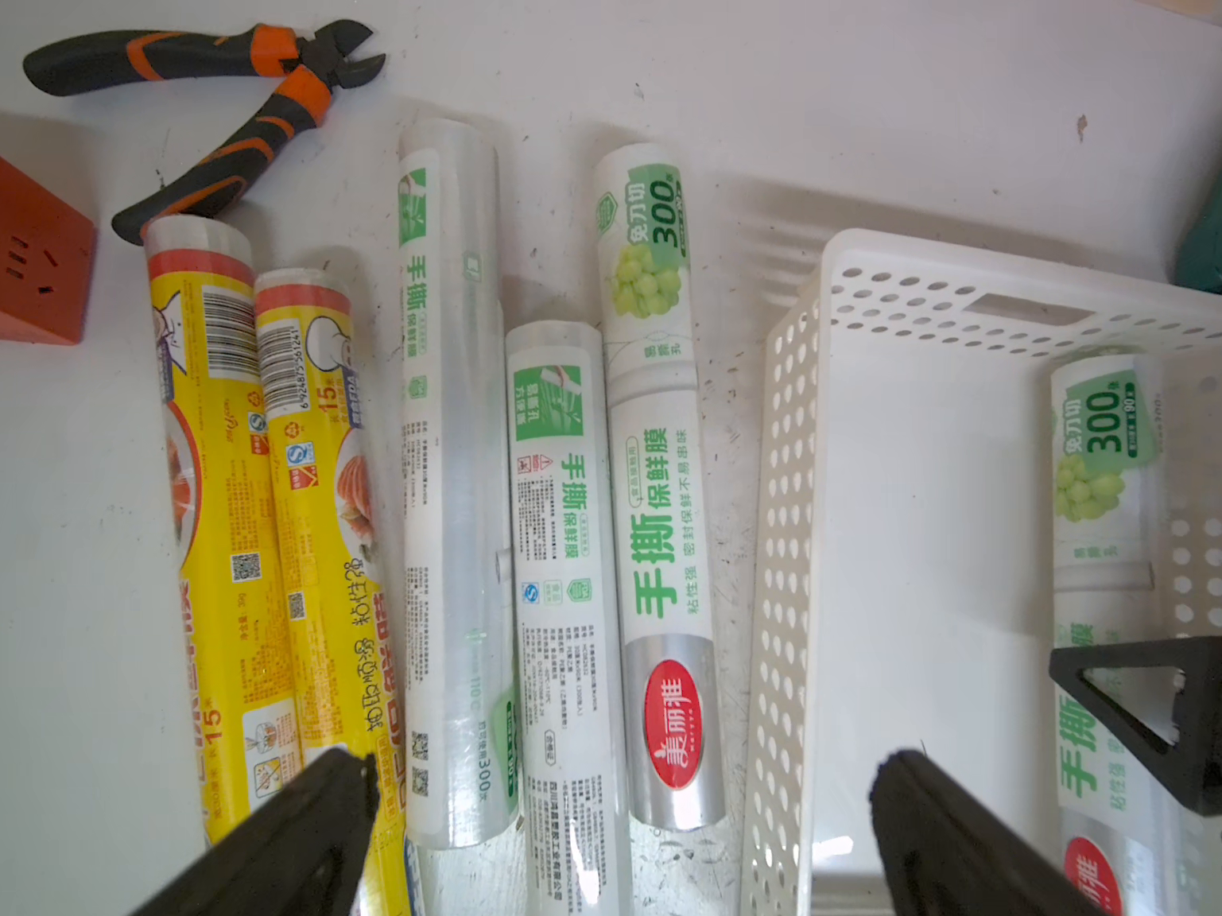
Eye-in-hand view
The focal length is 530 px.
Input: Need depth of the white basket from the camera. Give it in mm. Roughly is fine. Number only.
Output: 324
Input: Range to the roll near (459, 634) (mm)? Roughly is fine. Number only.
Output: 226
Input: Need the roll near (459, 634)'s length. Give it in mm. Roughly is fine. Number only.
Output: 299
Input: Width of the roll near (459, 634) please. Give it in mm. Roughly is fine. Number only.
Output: 44
